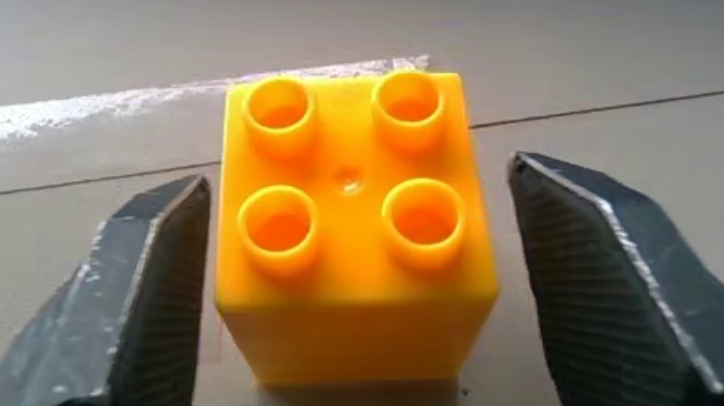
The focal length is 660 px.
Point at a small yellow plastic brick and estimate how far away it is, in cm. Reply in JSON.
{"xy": [357, 268], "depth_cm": 8.0}
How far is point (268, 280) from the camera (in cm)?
7.8
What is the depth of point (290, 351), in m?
0.091
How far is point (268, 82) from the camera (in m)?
0.089
